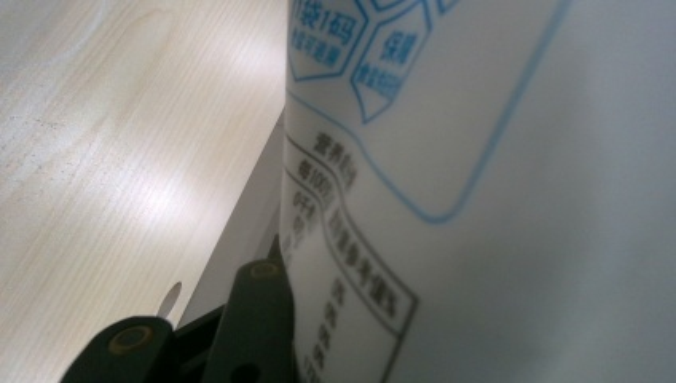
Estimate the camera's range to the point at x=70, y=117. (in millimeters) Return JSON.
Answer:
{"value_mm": 153}
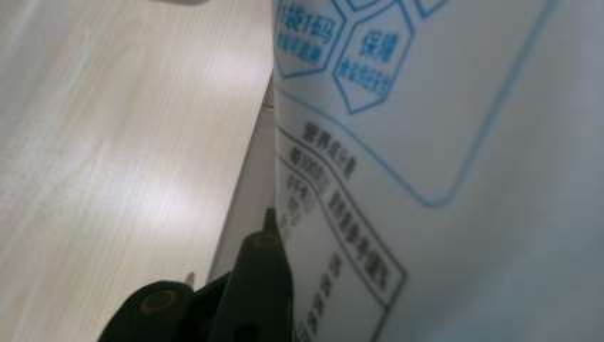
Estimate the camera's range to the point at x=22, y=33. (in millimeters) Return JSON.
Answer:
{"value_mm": 123}
